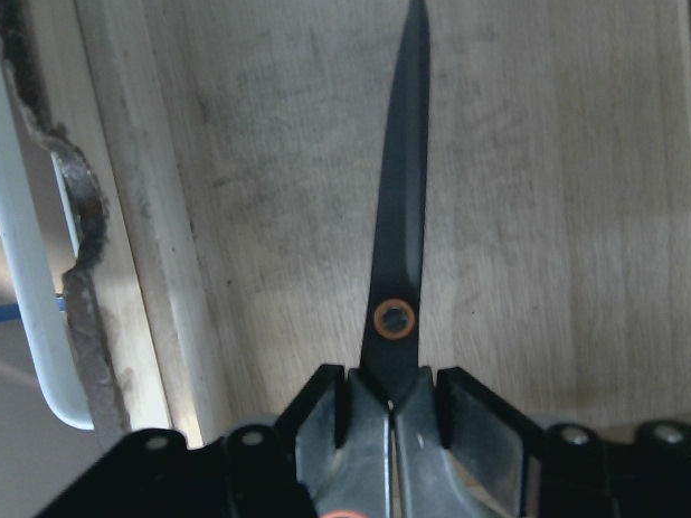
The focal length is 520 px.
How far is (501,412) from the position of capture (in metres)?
0.114

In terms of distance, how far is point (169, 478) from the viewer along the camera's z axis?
96 mm

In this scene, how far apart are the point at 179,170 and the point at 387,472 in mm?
149

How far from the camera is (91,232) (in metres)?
0.172

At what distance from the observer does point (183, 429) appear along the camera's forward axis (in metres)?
0.195

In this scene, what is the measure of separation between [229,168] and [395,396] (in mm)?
126

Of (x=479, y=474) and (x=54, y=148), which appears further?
(x=54, y=148)

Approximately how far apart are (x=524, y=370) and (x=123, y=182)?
0.177 metres

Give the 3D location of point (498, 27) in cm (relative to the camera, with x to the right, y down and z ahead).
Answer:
(6.0, -9.1, 20.5)

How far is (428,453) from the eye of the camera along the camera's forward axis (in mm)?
128

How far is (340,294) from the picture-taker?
0.733ft

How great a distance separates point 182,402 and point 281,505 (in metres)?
0.121

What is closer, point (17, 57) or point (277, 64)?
point (17, 57)

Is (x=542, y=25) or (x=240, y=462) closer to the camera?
(x=240, y=462)

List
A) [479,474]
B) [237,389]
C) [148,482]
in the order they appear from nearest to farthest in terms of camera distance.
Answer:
[148,482], [479,474], [237,389]

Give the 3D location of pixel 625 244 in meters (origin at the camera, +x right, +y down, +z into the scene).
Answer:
(0.117, -0.006, 0.215)

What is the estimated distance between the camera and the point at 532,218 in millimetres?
215

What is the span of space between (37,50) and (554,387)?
0.744 ft

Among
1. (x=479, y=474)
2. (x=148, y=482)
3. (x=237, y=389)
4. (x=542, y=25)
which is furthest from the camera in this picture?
(x=237, y=389)

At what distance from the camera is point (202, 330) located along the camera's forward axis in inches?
8.54

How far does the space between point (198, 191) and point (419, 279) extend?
0.404 ft

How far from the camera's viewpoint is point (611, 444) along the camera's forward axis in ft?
0.341

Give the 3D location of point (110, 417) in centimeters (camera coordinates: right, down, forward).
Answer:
(-7.3, 4.9, 16.3)
